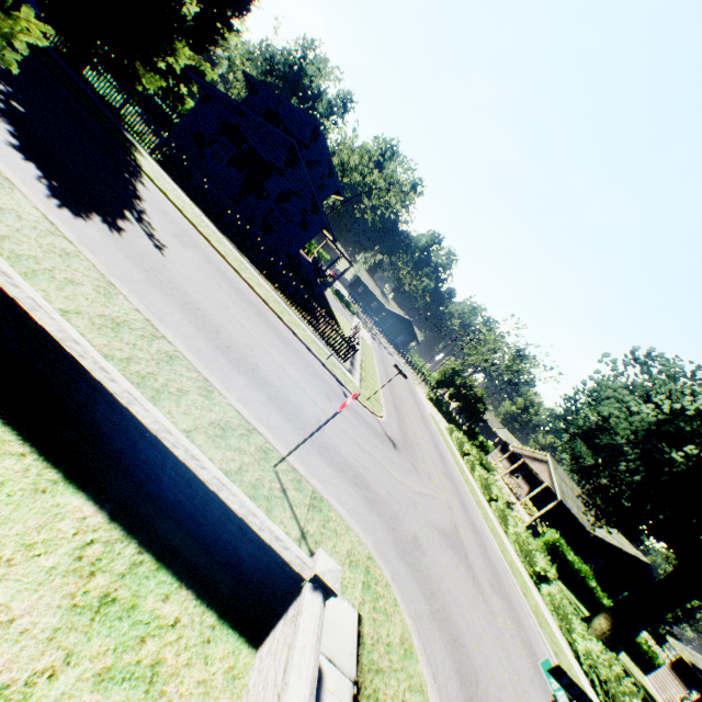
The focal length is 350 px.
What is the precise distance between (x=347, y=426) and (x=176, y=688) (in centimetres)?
976

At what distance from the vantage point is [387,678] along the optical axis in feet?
18.1

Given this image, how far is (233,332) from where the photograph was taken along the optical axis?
34.7 feet

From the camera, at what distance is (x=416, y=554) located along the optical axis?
388 inches

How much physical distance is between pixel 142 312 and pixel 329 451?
5.98 m

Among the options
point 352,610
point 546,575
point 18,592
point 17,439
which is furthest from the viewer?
point 546,575

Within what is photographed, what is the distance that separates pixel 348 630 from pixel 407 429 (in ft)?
55.6

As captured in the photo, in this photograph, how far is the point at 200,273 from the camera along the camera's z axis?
1191cm

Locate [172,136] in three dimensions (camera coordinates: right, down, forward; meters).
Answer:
(-10.72, -12.90, 21.11)

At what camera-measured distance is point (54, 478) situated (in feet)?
12.5

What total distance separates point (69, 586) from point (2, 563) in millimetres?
580

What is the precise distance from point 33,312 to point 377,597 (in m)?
7.27

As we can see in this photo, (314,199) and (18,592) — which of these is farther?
(314,199)

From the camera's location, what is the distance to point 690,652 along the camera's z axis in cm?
2753

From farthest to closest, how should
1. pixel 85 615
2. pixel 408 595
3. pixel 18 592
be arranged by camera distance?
1. pixel 408 595
2. pixel 85 615
3. pixel 18 592

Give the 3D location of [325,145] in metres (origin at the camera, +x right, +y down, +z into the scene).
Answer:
(-2.29, -18.26, 31.17)

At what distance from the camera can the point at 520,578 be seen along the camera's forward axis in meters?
17.6

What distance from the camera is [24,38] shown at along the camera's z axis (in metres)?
5.15

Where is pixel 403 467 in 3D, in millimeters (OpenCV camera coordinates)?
(2230, 5000, 15023)

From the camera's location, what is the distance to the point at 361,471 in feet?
36.0

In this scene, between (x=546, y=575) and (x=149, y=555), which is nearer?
(x=149, y=555)

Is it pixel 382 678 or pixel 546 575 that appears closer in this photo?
pixel 382 678

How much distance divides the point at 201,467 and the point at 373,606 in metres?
4.50
